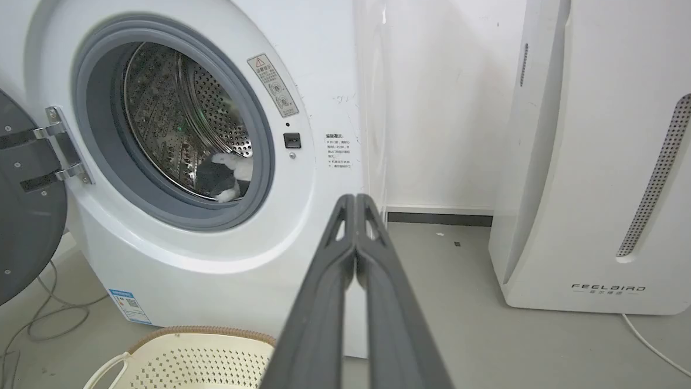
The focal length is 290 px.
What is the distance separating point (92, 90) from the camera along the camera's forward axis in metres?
0.440

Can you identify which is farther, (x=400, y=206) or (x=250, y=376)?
(x=400, y=206)

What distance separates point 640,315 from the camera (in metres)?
0.621

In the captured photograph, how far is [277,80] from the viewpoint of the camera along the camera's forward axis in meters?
0.360

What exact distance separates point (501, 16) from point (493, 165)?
398mm

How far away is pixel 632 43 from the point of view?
1.217 feet

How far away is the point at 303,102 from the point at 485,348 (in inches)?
24.42

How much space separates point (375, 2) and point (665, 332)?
90.6cm

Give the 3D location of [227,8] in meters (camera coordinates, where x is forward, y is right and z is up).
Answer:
(0.328, -0.137, 0.217)

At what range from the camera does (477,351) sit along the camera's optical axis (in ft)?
1.997

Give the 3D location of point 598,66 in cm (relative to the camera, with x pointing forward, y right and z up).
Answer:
(39.5, 36.6, 18.6)

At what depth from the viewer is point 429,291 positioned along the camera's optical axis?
762mm

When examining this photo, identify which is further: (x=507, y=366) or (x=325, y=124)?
(x=507, y=366)

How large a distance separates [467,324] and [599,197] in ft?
1.248

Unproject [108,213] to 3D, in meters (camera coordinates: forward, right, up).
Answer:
(0.550, -0.454, -0.037)

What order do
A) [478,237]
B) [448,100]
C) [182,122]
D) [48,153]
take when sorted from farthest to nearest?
[478,237] > [448,100] > [182,122] > [48,153]

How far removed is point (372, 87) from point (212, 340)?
0.531 m

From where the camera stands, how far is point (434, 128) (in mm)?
853

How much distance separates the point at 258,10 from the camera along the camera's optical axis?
0.308 meters

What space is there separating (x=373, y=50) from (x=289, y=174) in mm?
245

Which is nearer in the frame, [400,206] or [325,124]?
[325,124]

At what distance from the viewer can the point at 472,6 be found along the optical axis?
69.0 centimetres

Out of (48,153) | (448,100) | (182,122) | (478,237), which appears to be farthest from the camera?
(478,237)
